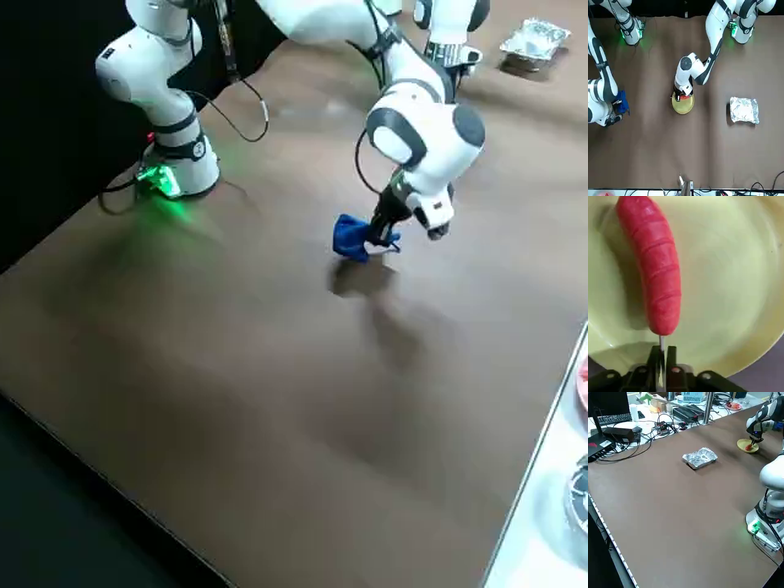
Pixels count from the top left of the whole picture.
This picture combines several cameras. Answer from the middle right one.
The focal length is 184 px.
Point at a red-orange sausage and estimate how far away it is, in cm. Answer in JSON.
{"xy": [652, 262], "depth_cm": 11.3}
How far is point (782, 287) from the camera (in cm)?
15.0
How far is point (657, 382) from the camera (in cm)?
13.6
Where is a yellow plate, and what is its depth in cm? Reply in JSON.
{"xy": [749, 276], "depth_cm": 15.0}
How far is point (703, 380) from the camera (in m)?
0.101
